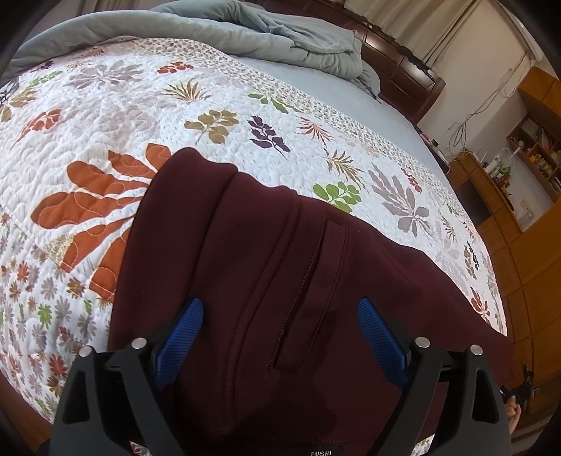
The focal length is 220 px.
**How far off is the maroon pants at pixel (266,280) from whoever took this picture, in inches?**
Roughly 4.1 inches

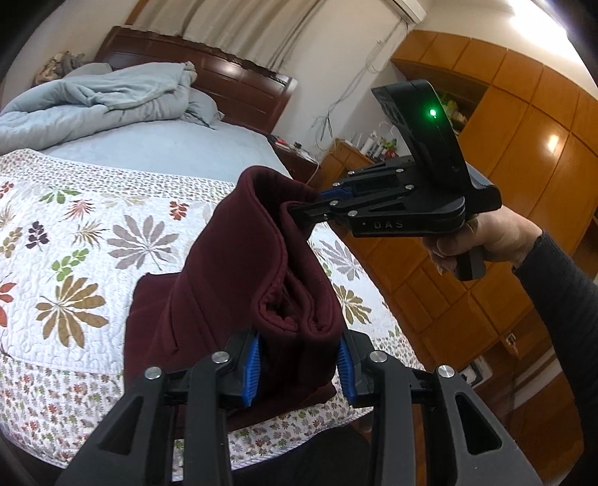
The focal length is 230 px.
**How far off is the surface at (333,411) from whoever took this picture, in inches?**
Roughly 13.0 inches

